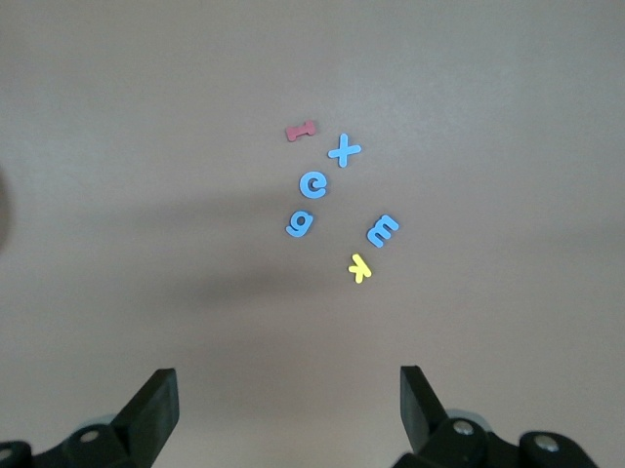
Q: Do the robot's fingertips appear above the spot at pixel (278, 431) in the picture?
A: Yes.
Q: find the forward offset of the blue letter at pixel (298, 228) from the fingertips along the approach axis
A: Looking down the gripper's axis, the fingertips are behind the blue letter at pixel (298, 228) by 30.7 cm.
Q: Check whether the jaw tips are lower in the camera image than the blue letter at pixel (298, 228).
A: Yes.
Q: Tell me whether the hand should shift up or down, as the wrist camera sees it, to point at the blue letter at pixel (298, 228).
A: Aiming the end effector at the blue letter at pixel (298, 228) requires, in the camera image, a move up.
